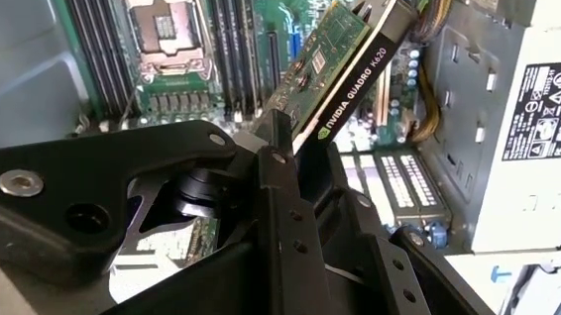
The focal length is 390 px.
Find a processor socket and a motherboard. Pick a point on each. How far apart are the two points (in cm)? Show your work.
Processor socket: at (164, 4), depth ≈ 33.8 cm
Motherboard: at (190, 16), depth ≈ 34.3 cm
Offset in the image plane ≈ 2.4 cm
Depth offset = 34.3 - 33.8 = 0.5 cm
Straight-line distance = √(offset in the image plane² + depth offset²) = √(2.4² + 0.5²) = 2.5 cm
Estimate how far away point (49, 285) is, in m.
0.063
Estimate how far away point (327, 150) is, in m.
0.144
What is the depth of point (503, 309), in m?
0.559
